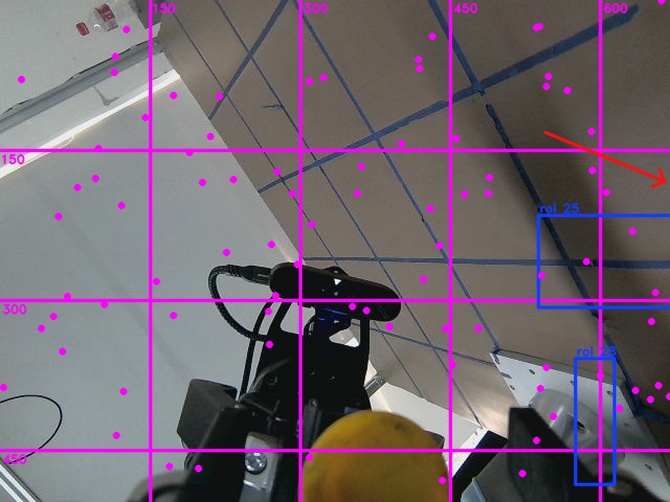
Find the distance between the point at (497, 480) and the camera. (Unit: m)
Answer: about 0.699 m
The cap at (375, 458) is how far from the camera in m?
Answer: about 0.126 m
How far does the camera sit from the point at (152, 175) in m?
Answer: about 1.873 m
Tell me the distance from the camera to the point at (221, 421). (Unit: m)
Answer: about 0.141 m
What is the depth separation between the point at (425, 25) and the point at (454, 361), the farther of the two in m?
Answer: about 0.471 m
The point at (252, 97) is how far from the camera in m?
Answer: about 1.028 m
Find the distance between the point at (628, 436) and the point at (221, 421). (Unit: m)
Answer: about 0.728 m
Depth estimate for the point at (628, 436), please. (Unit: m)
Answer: about 0.679 m
